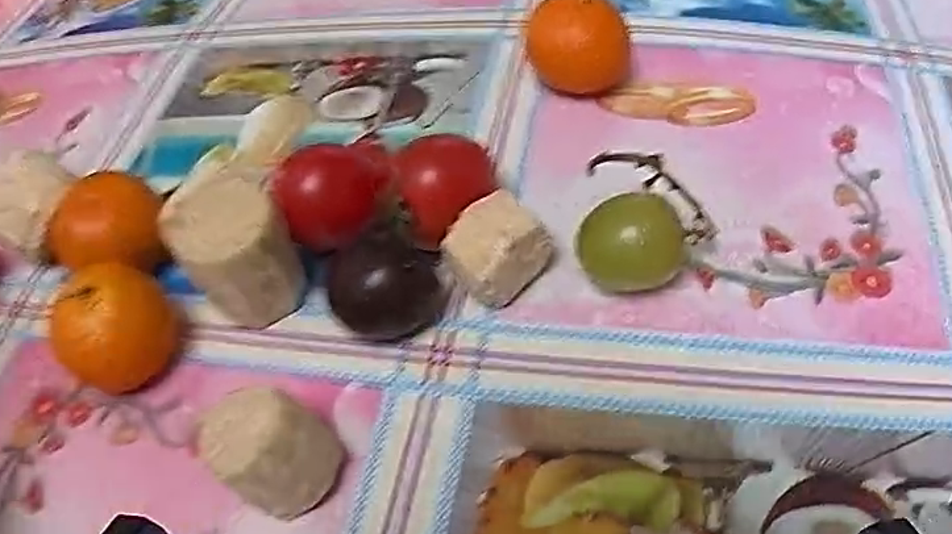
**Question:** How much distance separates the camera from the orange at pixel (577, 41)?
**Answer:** Around 24.9 centimetres.

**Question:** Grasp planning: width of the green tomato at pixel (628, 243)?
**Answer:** 2.8 centimetres, roughly.

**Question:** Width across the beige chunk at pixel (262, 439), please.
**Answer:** I'd say 3.3 centimetres.

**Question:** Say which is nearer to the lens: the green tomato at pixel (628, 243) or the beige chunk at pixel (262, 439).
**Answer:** The beige chunk, by the look of it.

